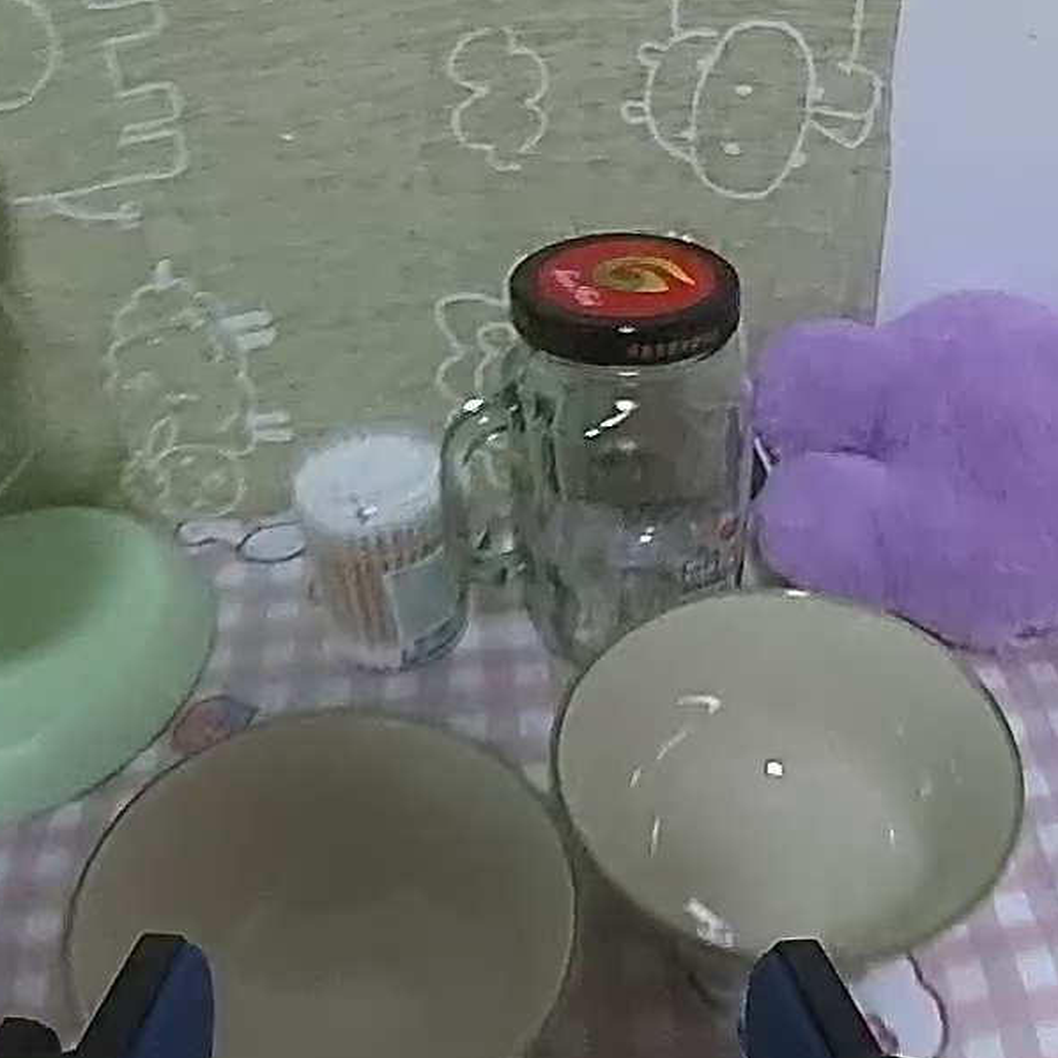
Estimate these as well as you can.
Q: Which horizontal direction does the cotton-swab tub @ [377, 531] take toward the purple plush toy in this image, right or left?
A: right
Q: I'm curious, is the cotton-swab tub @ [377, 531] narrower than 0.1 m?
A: Yep
